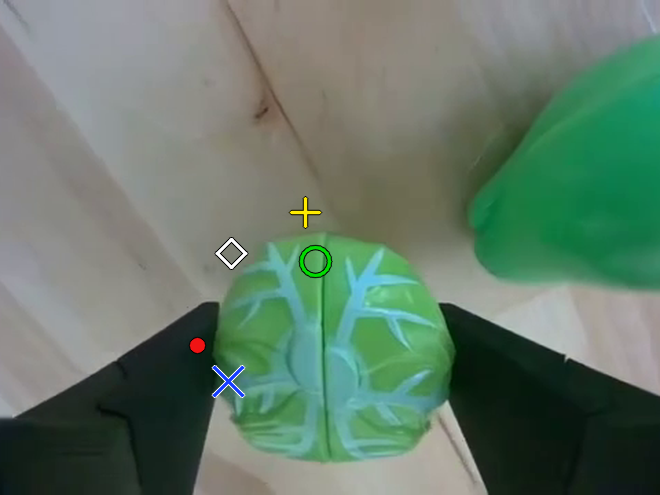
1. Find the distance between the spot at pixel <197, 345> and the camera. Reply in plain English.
Somewhere near 3.2in.
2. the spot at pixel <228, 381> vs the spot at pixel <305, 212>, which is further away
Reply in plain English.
That's the spot at pixel <305, 212>.
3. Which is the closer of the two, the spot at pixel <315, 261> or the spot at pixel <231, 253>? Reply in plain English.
The spot at pixel <315, 261>, I think.
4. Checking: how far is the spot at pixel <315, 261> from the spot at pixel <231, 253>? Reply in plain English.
That's roughly 1.5in.
